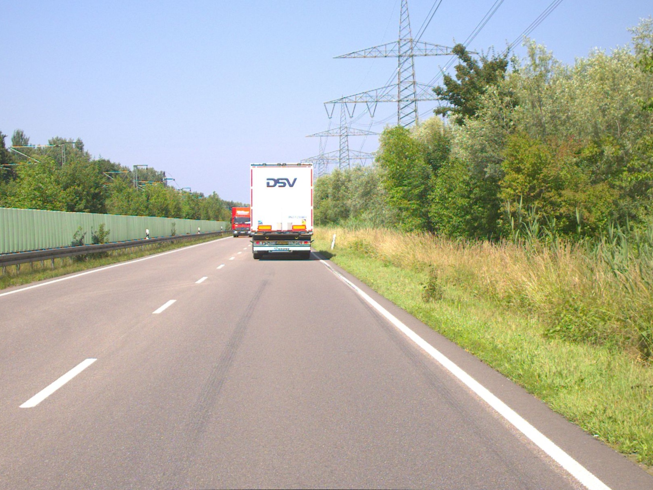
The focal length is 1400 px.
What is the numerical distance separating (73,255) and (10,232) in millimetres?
10714

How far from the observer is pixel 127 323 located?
20951 mm

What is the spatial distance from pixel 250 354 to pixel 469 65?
33946 mm

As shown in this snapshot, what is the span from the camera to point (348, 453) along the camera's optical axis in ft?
30.2

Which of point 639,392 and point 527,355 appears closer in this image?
point 639,392

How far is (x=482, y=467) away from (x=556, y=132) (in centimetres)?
3678

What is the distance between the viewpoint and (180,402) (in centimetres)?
1185

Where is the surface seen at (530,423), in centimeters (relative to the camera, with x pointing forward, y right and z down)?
(1055, 153, 133)

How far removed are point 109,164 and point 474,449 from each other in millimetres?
68952

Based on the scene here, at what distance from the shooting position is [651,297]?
15.6 m

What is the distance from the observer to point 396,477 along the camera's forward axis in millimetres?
8422

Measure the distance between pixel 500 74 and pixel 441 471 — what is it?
38.2 m

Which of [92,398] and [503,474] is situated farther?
[92,398]

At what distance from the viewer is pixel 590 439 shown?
32.3 ft

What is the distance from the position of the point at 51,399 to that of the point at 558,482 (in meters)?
5.22

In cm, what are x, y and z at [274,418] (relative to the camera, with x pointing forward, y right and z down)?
(1081, -40, 133)

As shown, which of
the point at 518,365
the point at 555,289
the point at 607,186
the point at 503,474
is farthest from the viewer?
the point at 607,186

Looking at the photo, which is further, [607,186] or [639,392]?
[607,186]

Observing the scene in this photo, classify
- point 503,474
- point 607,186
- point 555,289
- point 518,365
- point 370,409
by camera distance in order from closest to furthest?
point 503,474
point 370,409
point 518,365
point 555,289
point 607,186

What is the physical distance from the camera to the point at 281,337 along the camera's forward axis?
18.3m

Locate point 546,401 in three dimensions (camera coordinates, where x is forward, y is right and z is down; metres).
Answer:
(11.95, 1.87, 1.32)

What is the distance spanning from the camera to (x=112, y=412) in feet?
36.1

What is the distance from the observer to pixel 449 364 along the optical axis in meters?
14.9
